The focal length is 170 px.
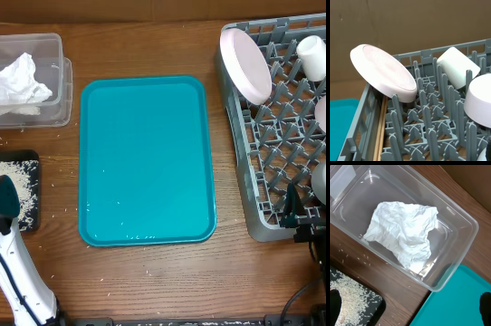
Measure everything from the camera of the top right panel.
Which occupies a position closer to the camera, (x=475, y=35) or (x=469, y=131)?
(x=469, y=131)

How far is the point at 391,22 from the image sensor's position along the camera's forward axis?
562 mm

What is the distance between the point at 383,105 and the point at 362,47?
138 mm

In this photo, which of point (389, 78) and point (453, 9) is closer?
point (389, 78)

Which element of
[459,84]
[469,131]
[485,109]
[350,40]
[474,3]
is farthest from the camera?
[350,40]

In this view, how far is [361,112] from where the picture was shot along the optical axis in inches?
10.81

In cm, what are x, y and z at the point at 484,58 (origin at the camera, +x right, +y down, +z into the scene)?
(20.1, -6.0, 48.1)

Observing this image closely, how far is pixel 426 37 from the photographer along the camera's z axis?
0.580m

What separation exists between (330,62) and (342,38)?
0.114 m

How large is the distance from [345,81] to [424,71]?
12.73 inches

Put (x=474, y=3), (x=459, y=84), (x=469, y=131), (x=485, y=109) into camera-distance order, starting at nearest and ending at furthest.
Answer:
(x=469, y=131) → (x=485, y=109) → (x=459, y=84) → (x=474, y=3)

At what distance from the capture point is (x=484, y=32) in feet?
1.851

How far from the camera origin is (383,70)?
1.186 feet

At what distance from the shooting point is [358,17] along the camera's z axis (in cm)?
55.9

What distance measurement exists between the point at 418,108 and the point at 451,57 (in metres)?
0.143

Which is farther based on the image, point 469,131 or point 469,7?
point 469,7

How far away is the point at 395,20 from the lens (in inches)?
21.98

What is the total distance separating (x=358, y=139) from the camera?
0.278 meters

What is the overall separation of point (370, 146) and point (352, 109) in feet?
0.676

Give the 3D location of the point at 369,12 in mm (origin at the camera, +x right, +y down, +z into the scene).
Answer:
(-131, -220, 550)

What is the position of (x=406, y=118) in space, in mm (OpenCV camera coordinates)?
(-9, 85, 385)

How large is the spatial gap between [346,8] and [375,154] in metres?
0.468

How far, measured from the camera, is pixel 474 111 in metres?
0.289
